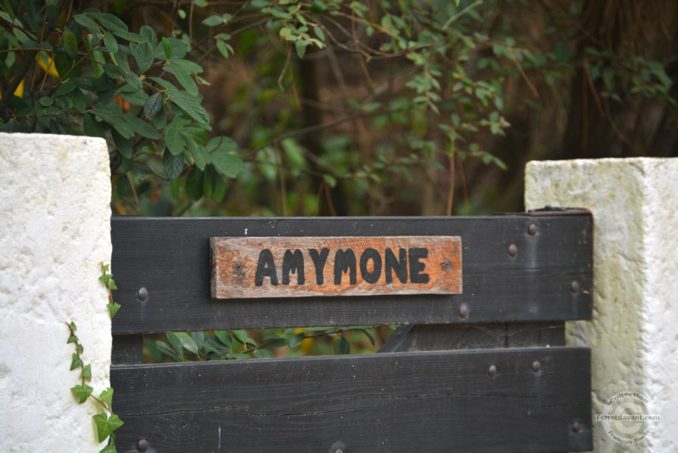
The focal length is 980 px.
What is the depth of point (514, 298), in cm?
180.1
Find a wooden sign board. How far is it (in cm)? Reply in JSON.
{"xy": [335, 266], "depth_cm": 168.1}
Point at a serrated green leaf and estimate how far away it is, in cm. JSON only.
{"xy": [190, 105], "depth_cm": 169.2}
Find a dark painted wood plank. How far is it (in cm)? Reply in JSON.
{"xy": [484, 272], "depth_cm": 178.3}
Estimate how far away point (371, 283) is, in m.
1.701
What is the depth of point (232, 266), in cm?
162.1
